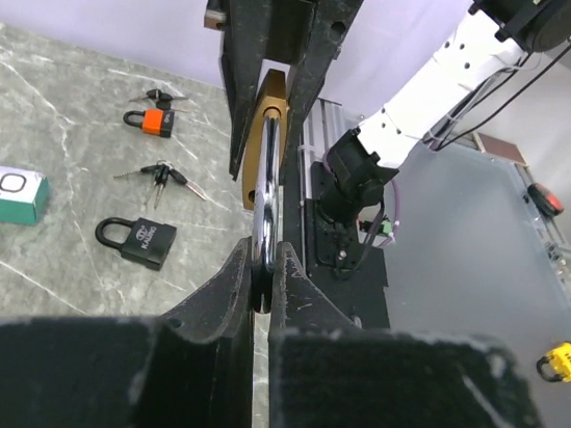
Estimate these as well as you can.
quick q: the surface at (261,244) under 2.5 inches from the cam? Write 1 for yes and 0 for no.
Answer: 0
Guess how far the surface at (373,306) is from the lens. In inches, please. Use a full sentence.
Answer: The distance from the camera to the surface at (373,306) is 22.0 inches.
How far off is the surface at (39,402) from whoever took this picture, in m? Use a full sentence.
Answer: The distance from the camera to the surface at (39,402) is 0.031 meters.
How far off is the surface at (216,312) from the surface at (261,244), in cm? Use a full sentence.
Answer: The 3D distance between the surface at (261,244) and the surface at (216,312) comes to 4.5 centimeters.
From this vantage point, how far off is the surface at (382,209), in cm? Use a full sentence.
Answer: The range from the camera to the surface at (382,209) is 61.6 centimeters.
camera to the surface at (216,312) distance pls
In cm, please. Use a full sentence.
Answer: Relative to the camera, the surface at (216,312) sits at a depth of 8.3 centimeters.
